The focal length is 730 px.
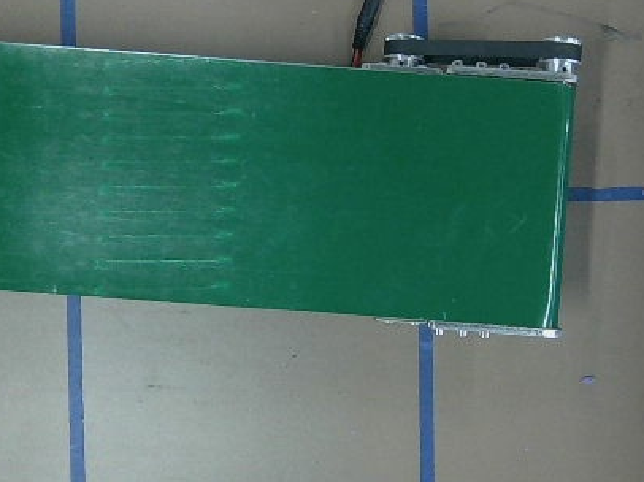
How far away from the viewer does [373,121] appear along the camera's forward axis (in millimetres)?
441

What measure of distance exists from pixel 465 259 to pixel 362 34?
6.92 inches

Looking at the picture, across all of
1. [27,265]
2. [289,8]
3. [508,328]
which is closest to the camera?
[508,328]

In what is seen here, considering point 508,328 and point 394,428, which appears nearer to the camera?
point 508,328

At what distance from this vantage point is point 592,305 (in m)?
0.50

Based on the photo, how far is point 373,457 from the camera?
517mm

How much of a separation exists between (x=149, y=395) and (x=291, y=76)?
245 millimetres

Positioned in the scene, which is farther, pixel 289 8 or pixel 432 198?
pixel 289 8

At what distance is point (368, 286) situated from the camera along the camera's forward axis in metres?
0.44

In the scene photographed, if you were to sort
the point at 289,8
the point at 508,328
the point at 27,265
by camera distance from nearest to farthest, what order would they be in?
1. the point at 508,328
2. the point at 27,265
3. the point at 289,8

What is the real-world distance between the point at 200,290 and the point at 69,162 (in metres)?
0.11

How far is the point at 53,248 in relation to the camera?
46.0cm

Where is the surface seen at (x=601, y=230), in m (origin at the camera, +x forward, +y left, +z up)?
(0.497, -0.195, 0.007)

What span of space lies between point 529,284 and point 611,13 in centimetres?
20.8

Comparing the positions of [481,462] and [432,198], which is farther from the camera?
[481,462]

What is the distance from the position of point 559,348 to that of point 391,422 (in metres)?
0.13

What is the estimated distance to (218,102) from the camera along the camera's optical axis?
449 mm

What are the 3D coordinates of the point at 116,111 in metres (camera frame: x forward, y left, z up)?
(0.455, 0.123, 0.078)

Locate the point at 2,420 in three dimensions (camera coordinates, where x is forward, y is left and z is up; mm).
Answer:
(538, 222, -126)

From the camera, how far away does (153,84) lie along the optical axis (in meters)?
0.45

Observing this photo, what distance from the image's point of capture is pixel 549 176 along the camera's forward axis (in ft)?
1.41

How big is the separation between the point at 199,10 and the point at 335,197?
176mm

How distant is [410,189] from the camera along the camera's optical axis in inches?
17.31
